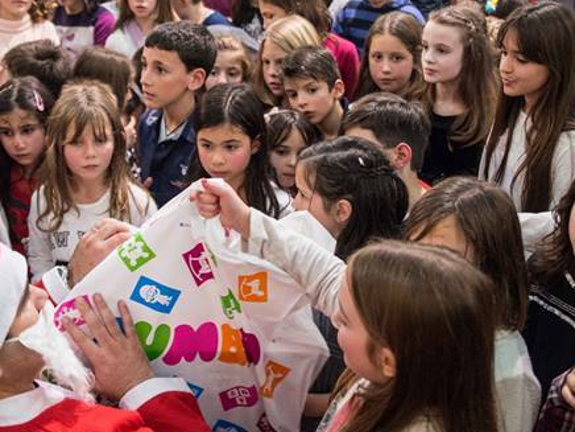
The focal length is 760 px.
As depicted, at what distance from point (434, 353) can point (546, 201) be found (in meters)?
1.32

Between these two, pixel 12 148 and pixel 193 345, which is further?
pixel 12 148

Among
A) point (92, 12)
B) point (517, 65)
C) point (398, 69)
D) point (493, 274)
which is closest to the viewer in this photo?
point (493, 274)

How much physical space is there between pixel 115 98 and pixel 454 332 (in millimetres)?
1958

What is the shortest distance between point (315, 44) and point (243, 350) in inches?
70.4

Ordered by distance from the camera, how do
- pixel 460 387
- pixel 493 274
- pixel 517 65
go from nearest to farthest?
pixel 460 387
pixel 493 274
pixel 517 65

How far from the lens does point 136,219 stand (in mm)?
2644

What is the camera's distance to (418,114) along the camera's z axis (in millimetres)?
2605

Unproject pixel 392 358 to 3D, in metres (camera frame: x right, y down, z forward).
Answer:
(0.18, 0.24, 1.34)

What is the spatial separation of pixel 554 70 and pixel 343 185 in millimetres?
919

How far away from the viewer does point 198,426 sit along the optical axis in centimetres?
161

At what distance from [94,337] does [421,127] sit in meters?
1.37

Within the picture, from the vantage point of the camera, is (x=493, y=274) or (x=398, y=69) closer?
(x=493, y=274)

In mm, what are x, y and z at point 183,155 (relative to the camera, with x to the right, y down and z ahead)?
(-410, -242, 2971)

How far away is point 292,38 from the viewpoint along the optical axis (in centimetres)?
324

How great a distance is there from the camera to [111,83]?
324 centimetres

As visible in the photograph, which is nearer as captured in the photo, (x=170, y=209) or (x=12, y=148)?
(x=170, y=209)

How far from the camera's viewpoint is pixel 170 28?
9.90 feet

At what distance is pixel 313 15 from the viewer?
146 inches

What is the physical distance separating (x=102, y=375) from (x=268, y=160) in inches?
46.3

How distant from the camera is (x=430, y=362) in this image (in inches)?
52.2

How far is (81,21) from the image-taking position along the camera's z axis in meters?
4.31

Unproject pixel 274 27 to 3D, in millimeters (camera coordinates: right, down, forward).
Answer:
(-57, -837, 3308)
